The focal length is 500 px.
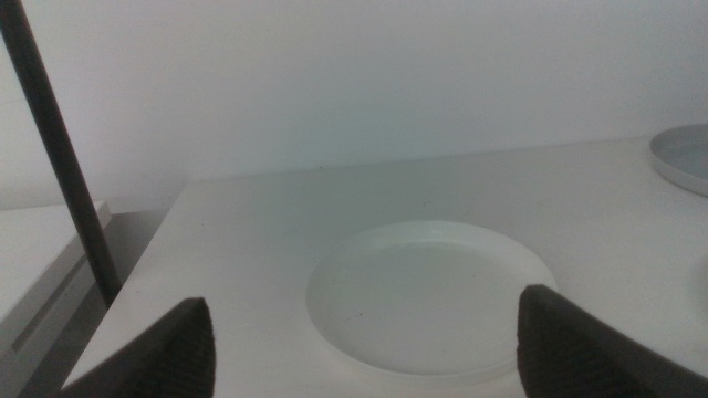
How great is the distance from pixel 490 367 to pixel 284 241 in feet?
0.827

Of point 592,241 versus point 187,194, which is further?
point 187,194

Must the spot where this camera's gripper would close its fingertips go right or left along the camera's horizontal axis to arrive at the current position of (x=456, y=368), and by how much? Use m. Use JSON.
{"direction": "right", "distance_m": 0.059}

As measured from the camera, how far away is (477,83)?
0.601 m

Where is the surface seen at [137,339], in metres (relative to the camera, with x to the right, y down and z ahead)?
(-0.042, 0.026, 0.094)

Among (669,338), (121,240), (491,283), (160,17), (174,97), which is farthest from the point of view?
(121,240)

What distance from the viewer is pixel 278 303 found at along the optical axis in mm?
406

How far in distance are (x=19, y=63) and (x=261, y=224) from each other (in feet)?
0.836

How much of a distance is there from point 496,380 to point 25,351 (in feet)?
1.256

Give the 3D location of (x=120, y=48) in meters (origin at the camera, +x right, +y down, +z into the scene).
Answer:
(-0.274, -0.176, 0.577)

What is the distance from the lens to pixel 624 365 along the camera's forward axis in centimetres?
8.0

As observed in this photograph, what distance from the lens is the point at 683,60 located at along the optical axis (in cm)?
59.1

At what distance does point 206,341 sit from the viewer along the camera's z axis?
0.365ft

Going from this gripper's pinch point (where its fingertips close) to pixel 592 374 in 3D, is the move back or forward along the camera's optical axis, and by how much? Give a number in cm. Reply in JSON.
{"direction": "back", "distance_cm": 3.3}

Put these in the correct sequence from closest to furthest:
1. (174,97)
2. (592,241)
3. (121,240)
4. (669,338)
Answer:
(669,338)
(592,241)
(174,97)
(121,240)

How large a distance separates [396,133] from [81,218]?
0.361 meters

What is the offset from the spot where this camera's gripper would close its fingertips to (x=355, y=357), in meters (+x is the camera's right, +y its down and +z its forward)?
(-0.006, 0.077, 0.221)

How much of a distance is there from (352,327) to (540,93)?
15.64 inches

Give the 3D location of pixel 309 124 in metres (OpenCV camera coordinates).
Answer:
(-0.062, -0.096, 0.622)

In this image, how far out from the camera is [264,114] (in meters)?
0.615

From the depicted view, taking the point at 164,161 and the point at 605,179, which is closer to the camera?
the point at 605,179

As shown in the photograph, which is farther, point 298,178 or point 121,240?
point 121,240

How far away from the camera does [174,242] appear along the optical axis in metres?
0.516

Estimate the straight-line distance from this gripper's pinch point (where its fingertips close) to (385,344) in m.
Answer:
0.241

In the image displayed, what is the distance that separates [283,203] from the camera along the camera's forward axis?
1.890 feet

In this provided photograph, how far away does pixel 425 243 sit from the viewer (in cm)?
45.6

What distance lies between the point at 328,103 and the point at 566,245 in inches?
12.57
